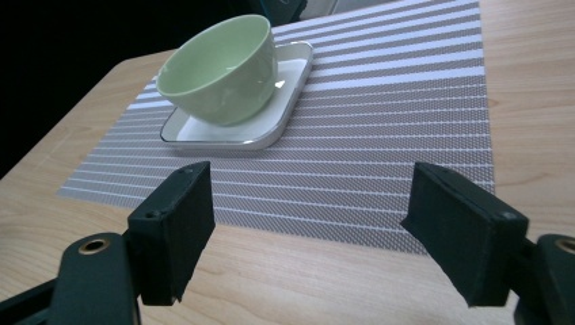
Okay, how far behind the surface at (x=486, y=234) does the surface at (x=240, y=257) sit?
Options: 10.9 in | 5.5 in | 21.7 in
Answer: 5.5 in
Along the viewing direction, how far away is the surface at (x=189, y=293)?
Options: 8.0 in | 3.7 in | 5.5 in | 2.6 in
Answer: 8.0 in
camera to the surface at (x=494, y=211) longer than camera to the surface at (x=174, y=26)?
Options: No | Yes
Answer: No
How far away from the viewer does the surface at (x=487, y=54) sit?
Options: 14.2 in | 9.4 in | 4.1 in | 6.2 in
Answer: 9.4 in
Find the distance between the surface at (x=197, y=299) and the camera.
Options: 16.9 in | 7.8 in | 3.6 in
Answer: 7.8 in
